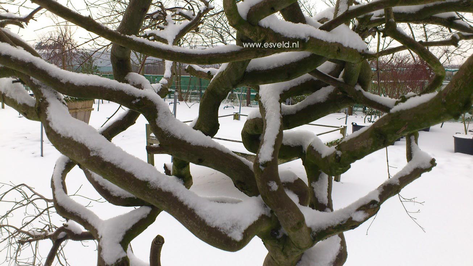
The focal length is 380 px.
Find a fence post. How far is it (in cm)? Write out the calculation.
Pixel: (343, 137)
Edge pixels: (337, 181), (345, 124)
Size in the image = sqrt((345 - 337)^2 + (181 - 124)^2) = 58 px
Physical size: about 72.3 cm
Distance = focal length * physical size / size in the image = 380 * 72.3 / 58 = 473.7 cm
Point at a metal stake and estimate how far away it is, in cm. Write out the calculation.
Pixel: (41, 139)
Edge pixels: (41, 122), (41, 156)
Size in the image = 156 - 122 = 34 px
Physical size: about 45.0 cm
Distance = focal length * physical size / size in the image = 380 * 45.0 / 34 = 502.9 cm
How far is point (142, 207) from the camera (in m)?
1.934
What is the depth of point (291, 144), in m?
2.096
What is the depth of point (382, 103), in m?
1.837
